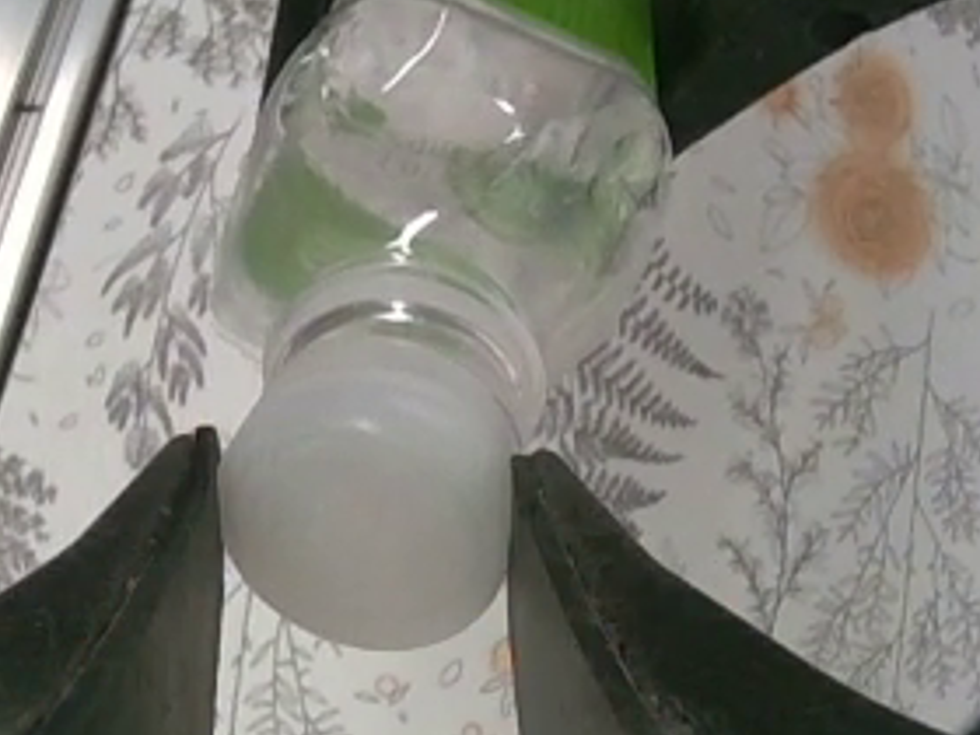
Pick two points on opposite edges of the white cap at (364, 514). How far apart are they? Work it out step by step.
Physical size: about 3.3 cm
Edge pixels: (355, 644), (378, 337)
Apparent size = sqrt((378 - 355)^2 + (644 - 337)^2) = 308 px
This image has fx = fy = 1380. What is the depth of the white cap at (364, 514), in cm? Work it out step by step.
Depth = focal length * physical size / apparent size = 1380 * 3.3 / 308 = 14.8 cm
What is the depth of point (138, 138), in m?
0.415
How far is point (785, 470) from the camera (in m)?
0.439
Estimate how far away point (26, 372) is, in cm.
39.2
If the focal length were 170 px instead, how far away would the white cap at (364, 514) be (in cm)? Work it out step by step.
Depth = focal length * physical size / apparent size = 170 * 3.3 / 308 = 1.8 cm
